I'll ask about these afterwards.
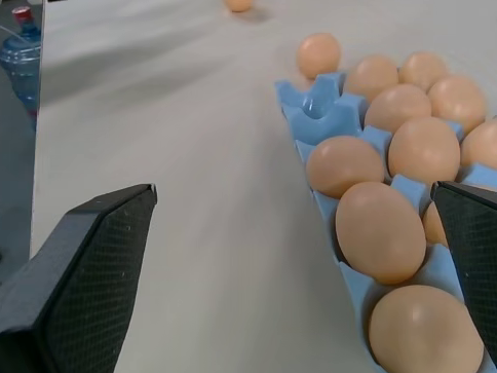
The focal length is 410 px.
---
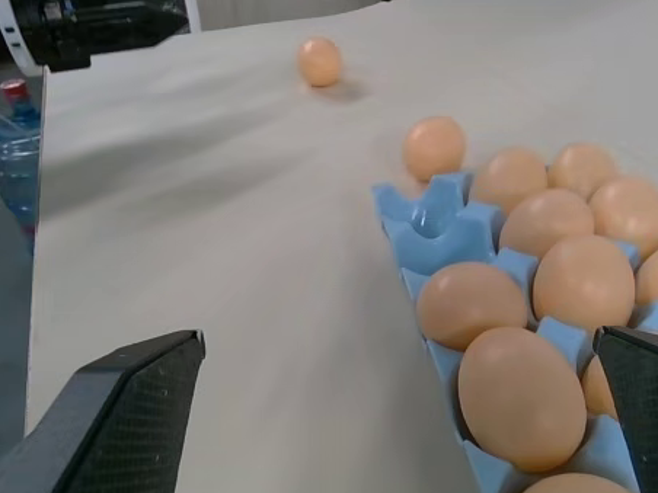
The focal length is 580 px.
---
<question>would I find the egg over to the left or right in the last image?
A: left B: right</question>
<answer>B: right</answer>
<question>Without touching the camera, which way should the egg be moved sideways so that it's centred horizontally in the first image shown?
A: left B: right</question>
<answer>A: left</answer>
